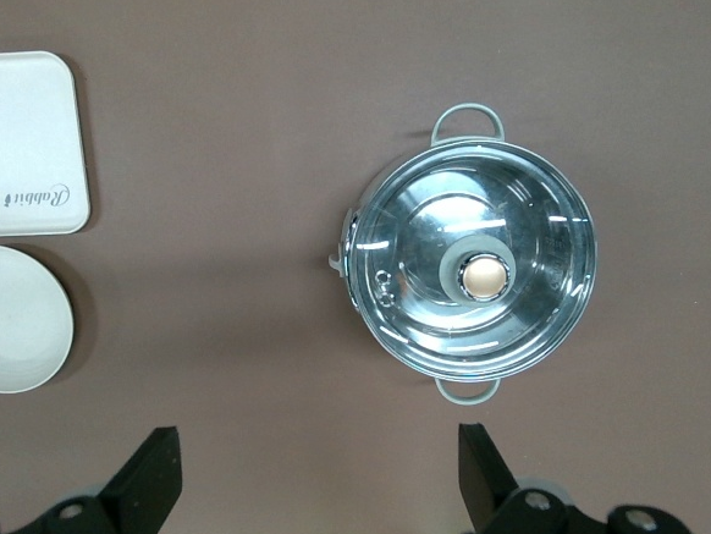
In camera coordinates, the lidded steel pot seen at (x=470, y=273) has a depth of 41.6 centimeters.
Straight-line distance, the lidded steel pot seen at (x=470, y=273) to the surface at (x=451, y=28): 31.2 centimeters.
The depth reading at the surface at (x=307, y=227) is 59.5 centimeters.
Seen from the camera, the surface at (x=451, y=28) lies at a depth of 54.6 centimeters.
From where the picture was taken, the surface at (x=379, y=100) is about 56.3 centimeters away.
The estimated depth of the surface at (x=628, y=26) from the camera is 53.9 centimeters.
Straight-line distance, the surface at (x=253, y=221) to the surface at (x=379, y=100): 21.4 centimeters.
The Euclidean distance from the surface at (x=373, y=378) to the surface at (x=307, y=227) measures 21.7 centimeters.
